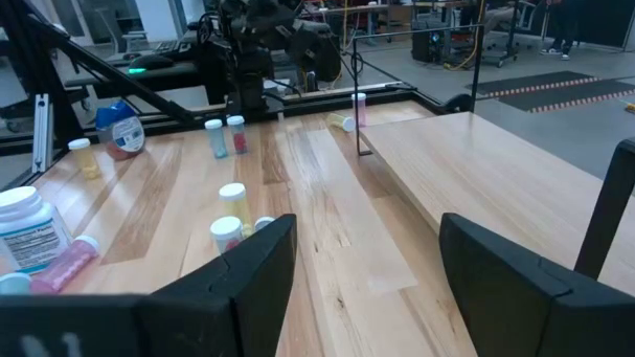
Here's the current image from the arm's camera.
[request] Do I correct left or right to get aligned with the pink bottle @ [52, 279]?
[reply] For the pink bottle @ [52, 279], it's left.
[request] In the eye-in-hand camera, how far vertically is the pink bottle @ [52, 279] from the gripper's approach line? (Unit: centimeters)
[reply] Move 15.9 cm down.
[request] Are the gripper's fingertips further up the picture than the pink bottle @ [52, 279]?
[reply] Yes.
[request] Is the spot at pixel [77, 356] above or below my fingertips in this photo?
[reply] The spot at pixel [77, 356] appears below the fingertips in the photo.
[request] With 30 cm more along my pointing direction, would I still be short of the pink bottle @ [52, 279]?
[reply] No.
